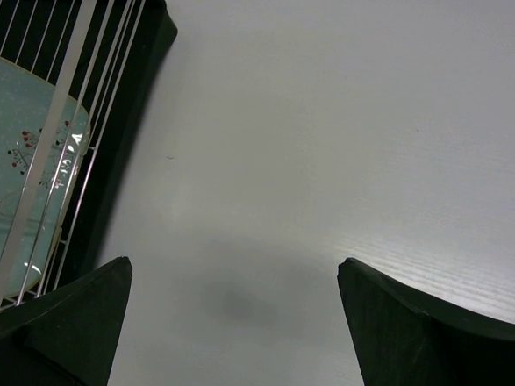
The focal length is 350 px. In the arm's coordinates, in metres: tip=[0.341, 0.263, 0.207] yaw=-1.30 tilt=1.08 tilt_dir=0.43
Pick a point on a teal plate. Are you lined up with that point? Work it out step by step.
Teal plate: at (1, 101)
Spot straight below the gripper: (295, 275)
Gap right in the image: about -0.246 m
Gap up in the image: about 0.157 m
Image right, in the arm's axes = (cos(yaw), sin(yaw)) = (cos(-1.30), sin(-1.30)) = (0.267, -0.964)
Image up, in the arm's axes = (-sin(yaw), cos(yaw)) = (0.964, 0.267)
Move = gap right * image right + gap up * image up = -0.246 * (0.267, -0.964) + 0.157 * (0.964, 0.267) = (0.086, 0.279) m
New position = tip + move = (0.341, 0.263) + (0.086, 0.279) = (0.427, 0.542) m
Distance to move = sqrt(0.086^2 + 0.279^2) = 0.292 m
Lined up (within 0.02 m)? 0.292 >= 0.02, so no
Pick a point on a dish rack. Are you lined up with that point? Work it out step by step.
Dish rack: at (39, 65)
Spot straight below the gripper: (295, 275)
Gap right in the image: about -0.297 m
Gap up in the image: about 0.257 m
Image right, in the arm's axes = (cos(yaw), sin(yaw)) = (cos(-1.30), sin(-1.30)) = (0.267, -0.964)
Image up, in the arm's axes = (-sin(yaw), cos(yaw)) = (0.964, 0.267)
Move = gap right * image right + gap up * image up = -0.297 * (0.267, -0.964) + 0.257 * (0.964, 0.267) = (0.168, 0.355) m
New position = tip + move = (0.341, 0.263) + (0.168, 0.355) = (0.509, 0.618) m
Distance to move = sqrt(0.168^2 + 0.355^2) = 0.393 m
Lined up (within 0.02 m)? 0.393 >= 0.02, so no
